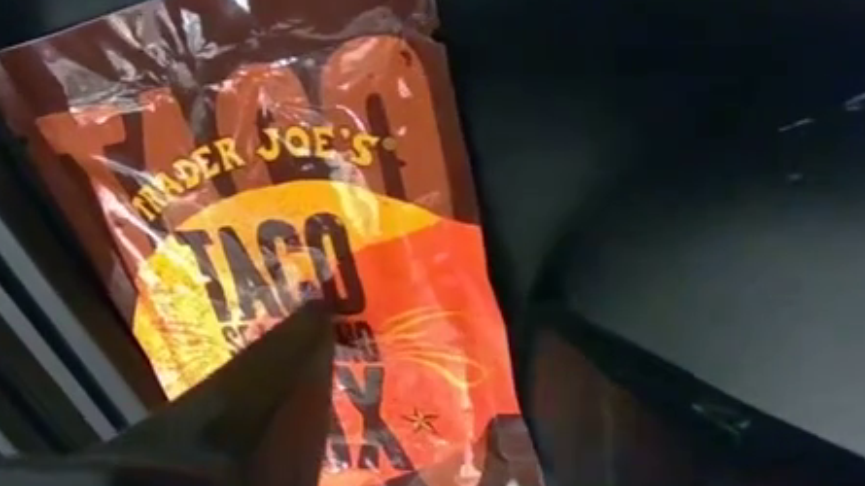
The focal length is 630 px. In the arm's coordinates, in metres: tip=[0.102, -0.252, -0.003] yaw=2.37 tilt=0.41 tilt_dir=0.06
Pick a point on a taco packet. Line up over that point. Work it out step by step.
Taco packet: at (397, 282)
Going straight down, the gripper lands at: (431, 323)
Offset right in the picture ≈ -0.006 m
Offset up in the picture ≈ 0.006 m
Picture right, in the arm's axes = (cos(yaw), sin(yaw)) = (cos(2.37), sin(2.37)) = (-0.717, 0.697)
Picture up, in the arm's axes = (-sin(yaw), cos(yaw)) = (-0.697, -0.717)
Move = offset right * picture right + offset up * picture up = -0.006 * (-0.717, 0.697) + 0.006 * (-0.697, -0.717) = (0.000, -0.008) m
New position = tip + move = (0.102, -0.252) + (0.000, -0.008) = (0.102, -0.260) m
Distance to move = sqrt(0.000^2 + (-0.008)^2) = 0.008 m
Lined up already (within 0.02 m)? 0.008 < 0.02, so yes
